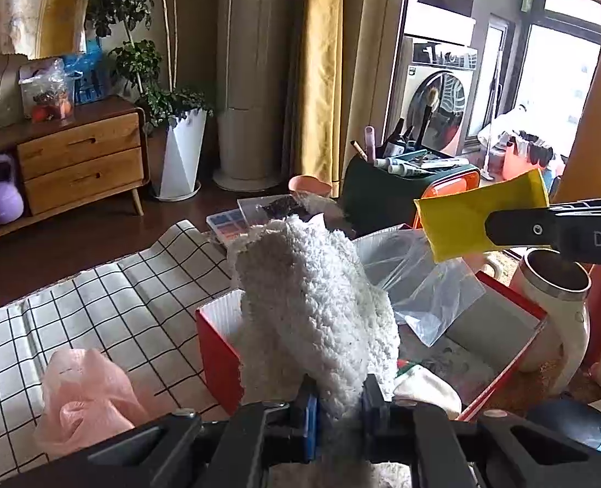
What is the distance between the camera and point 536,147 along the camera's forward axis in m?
2.17

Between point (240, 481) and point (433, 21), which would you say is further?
point (433, 21)

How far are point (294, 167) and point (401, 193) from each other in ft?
4.03

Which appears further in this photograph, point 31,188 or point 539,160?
point 539,160

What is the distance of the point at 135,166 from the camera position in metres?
1.51

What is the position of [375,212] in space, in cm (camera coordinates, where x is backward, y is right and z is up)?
(-56.5, 10.4, 4.5)

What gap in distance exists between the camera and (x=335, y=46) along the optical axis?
4.843 feet

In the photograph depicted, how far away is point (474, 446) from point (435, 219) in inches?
6.90

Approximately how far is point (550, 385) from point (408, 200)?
0.952ft

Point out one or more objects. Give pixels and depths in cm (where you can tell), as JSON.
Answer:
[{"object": "pink mesh puff", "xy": [83, 395]}, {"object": "clear plastic bag", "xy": [431, 283]}, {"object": "white fluffy cloth", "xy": [313, 313], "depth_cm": 12.5}, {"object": "red box", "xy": [217, 359], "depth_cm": 33.0}, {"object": "white mug", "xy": [559, 299], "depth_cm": 34.4}, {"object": "checked tablecloth", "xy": [15, 354], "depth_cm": 39.6}]

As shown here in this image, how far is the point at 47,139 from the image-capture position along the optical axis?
1228 mm

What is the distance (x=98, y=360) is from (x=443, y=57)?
200.7cm

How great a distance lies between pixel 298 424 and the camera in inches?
3.50

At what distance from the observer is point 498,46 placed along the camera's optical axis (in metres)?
2.19

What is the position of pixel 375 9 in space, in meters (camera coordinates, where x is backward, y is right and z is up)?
(-1.425, 0.274, 0.944)

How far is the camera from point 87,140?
1333mm

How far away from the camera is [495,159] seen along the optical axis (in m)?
2.41

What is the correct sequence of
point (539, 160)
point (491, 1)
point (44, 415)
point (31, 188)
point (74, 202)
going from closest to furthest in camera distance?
point (44, 415), point (31, 188), point (74, 202), point (491, 1), point (539, 160)
